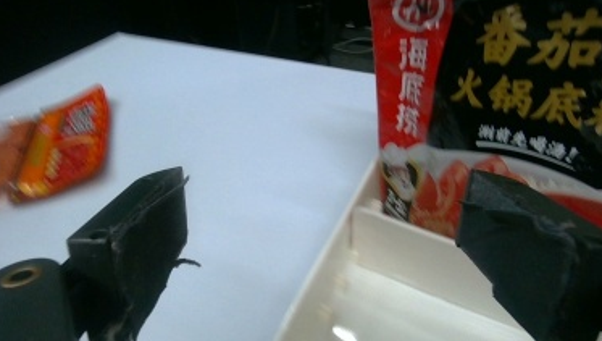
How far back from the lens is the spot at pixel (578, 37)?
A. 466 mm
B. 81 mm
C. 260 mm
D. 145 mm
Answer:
D. 145 mm
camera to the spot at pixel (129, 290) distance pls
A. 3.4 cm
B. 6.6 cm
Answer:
B. 6.6 cm
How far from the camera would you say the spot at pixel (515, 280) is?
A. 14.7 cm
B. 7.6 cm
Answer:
B. 7.6 cm
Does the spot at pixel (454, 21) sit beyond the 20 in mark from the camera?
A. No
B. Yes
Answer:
A. No
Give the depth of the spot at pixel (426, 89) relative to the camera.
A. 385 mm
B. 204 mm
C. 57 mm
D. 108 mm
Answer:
B. 204 mm
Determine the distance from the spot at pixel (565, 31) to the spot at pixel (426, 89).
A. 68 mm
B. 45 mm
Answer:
A. 68 mm
